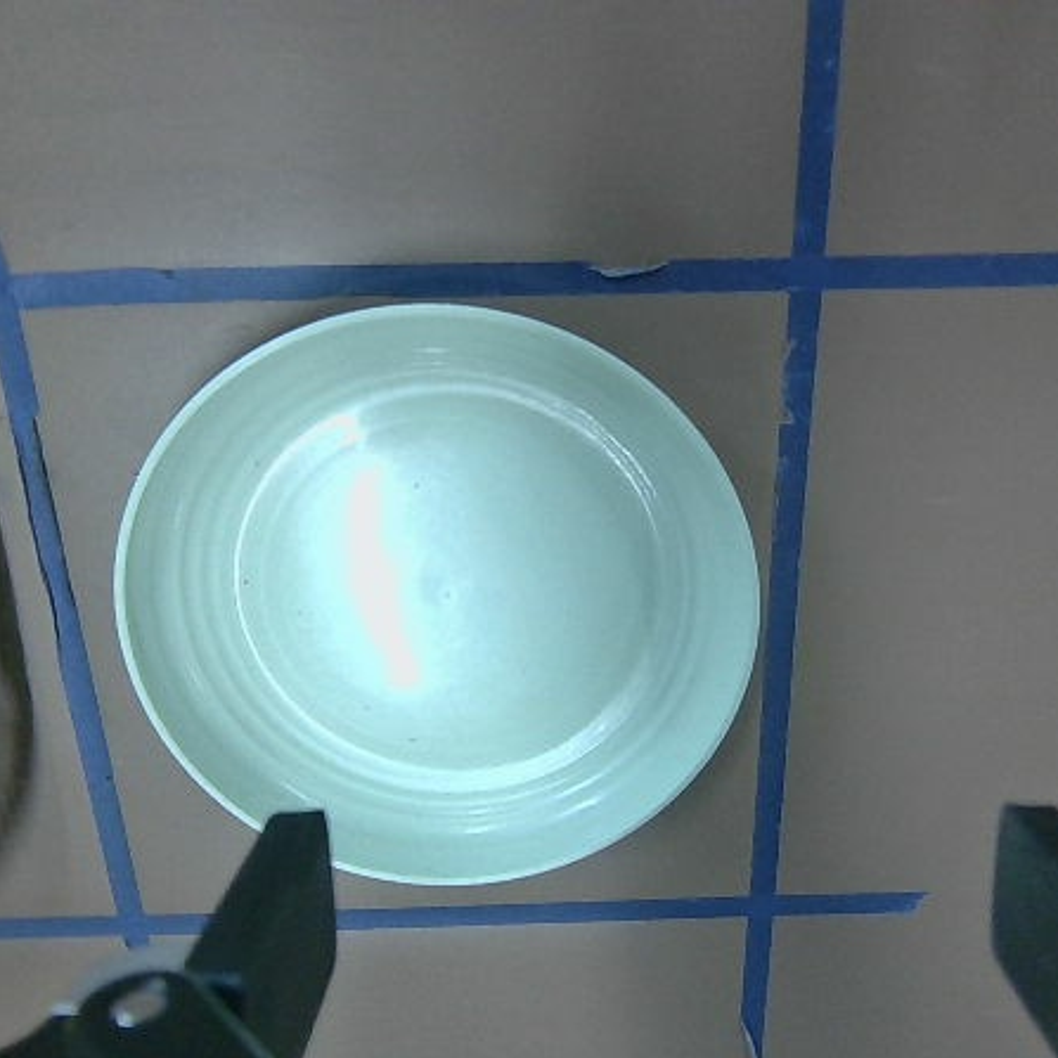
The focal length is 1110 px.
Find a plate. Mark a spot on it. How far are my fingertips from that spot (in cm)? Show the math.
Where the fingertips would meet: at (661, 833), depth ≈ 15.9 cm
Plate: at (439, 566), depth ≈ 35.5 cm
Forward = object depth - fingertip depth = 35.5 - 15.9 = 19.6 cm
Right of the fingertips ≈ -5.7 cm
Down from the fingertips ≈ -3.8 cm
Straight-line distance = √(forward² + right² + down²) = √(19.6² + (-5.7)² + (-3.8)²) = 20.8 cm
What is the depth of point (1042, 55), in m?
0.305
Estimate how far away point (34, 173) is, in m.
0.309
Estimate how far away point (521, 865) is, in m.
0.379
